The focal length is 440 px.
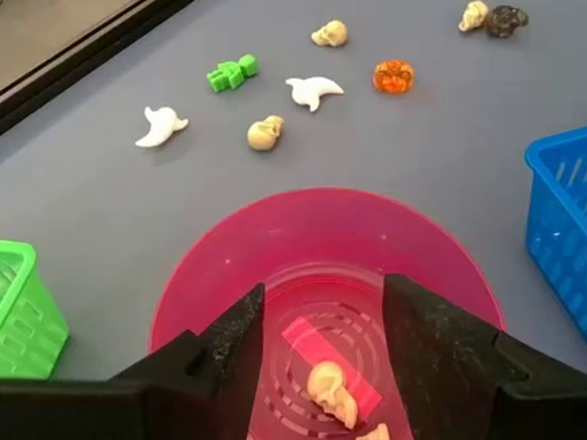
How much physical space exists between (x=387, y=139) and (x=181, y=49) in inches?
6.98

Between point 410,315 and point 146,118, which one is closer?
point 410,315

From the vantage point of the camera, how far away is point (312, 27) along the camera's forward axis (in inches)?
12.72

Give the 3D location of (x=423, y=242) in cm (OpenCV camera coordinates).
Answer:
(5.0, 0.9, 17.0)

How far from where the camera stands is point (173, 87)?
0.30 metres

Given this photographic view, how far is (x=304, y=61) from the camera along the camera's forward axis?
0.30 meters

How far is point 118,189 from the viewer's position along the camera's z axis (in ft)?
0.83

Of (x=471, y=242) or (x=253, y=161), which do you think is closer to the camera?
(x=471, y=242)

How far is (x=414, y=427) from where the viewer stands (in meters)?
0.09

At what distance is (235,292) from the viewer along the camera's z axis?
0.626 feet

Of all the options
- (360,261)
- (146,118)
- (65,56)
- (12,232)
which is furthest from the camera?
(65,56)

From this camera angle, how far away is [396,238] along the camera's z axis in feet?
0.59

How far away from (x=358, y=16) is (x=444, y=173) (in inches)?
6.19

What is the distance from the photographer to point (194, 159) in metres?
0.26

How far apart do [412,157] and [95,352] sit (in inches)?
7.47

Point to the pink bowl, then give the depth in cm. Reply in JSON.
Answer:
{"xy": [216, 265], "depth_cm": 17.8}

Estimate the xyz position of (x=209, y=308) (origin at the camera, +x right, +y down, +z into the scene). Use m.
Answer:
(-0.035, 0.036, 0.179)

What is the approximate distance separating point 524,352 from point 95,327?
0.19m
